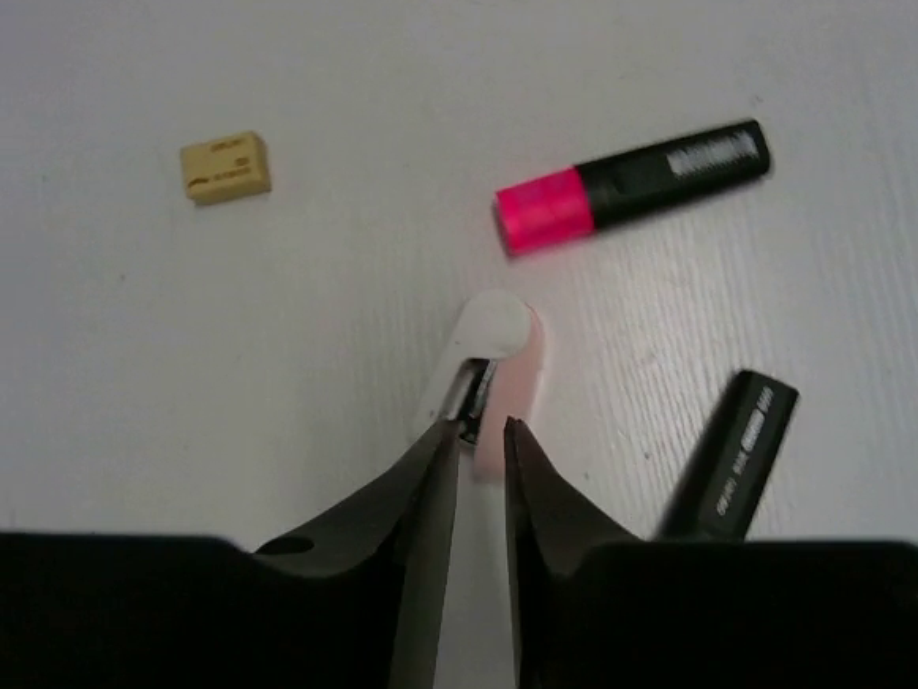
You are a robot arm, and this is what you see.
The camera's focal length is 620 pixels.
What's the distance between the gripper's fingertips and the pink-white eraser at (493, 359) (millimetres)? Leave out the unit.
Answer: 74
